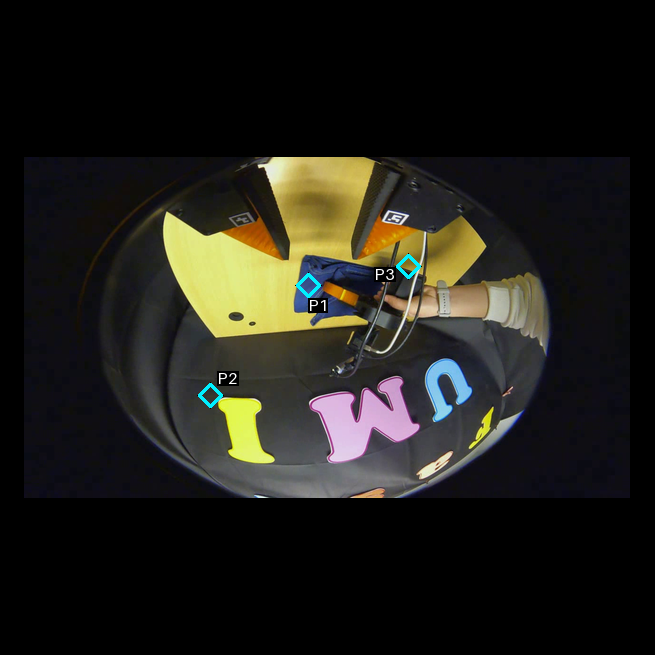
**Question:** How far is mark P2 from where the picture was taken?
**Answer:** Depth: 344 mm.

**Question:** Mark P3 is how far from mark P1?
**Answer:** That's roughly 333 mm.

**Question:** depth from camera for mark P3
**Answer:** Around 409 mm.

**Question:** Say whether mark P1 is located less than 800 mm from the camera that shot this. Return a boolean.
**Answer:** True

